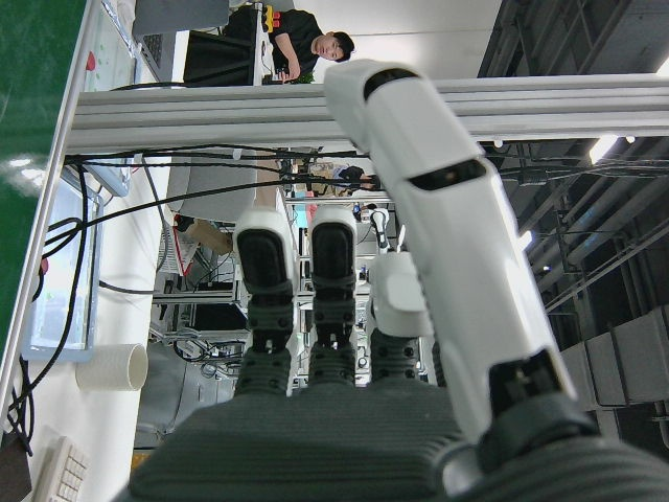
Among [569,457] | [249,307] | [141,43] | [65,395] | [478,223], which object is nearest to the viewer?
[569,457]

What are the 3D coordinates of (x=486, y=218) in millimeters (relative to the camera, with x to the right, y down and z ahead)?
(32, -8, 103)

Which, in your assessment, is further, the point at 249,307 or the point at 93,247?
the point at 93,247

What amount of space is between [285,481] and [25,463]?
769 millimetres

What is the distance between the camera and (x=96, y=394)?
0.915 meters

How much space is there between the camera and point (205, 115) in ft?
1.639

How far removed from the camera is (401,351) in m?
0.179

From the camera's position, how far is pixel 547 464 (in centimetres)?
7.1

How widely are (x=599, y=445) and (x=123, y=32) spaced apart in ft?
3.408

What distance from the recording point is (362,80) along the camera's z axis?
0.133m

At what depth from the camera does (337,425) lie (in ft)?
0.322

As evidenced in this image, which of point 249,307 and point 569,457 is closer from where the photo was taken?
point 569,457

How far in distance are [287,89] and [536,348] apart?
46.4cm

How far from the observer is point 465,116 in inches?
19.53

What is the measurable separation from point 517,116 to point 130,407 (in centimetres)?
97.7

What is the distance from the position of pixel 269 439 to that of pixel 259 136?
44.2 cm

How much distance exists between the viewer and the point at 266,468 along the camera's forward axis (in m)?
0.085

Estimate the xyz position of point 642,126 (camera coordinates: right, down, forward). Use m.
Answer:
(0.314, -0.132, 0.494)

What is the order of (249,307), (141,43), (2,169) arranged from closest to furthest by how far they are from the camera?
(249,307) → (2,169) → (141,43)

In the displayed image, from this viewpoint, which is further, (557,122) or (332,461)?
(557,122)

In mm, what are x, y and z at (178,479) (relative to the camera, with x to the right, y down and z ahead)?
(-28, 39, 85)

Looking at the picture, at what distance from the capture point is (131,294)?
3.499 feet

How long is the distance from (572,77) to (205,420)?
53.3 centimetres
